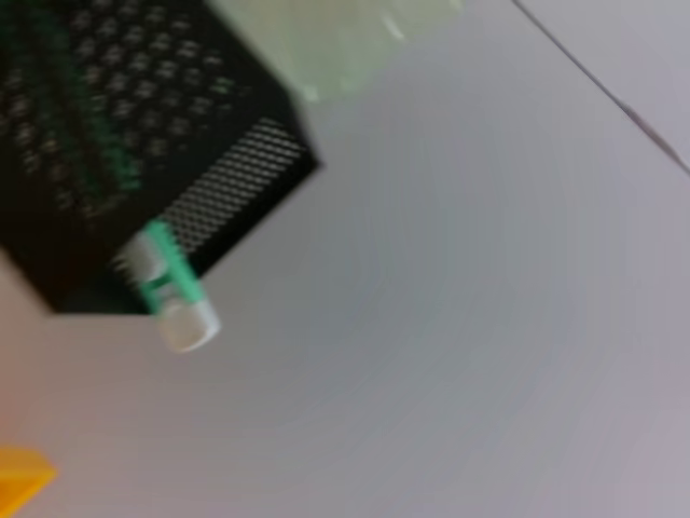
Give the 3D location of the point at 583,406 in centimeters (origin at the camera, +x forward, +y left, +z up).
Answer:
(32.8, -11.5, -7.3)

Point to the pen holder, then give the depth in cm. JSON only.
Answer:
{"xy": [130, 141], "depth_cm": 15.0}

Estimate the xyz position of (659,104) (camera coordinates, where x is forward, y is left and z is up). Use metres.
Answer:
(0.405, -0.189, 0.096)

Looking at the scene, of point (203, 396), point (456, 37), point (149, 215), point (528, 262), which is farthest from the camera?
point (456, 37)

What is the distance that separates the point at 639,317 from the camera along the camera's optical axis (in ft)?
1.150

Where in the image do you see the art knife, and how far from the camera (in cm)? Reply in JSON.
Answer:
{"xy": [167, 285], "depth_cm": 20.2}

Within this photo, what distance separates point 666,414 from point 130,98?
30.2 centimetres

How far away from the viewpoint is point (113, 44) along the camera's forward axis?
0.155 m

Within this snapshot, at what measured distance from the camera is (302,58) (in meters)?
0.318

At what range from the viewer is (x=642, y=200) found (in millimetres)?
377

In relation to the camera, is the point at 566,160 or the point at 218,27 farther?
the point at 566,160

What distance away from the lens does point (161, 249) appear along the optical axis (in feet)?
0.649

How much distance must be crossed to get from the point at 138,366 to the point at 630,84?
1.078ft

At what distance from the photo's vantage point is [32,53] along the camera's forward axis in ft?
0.503

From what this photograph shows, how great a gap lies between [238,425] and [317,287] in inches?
2.97

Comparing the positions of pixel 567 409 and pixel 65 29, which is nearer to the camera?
pixel 65 29

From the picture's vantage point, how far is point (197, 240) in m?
0.214

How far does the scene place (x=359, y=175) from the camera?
0.350 m

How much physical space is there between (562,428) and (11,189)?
26.8cm
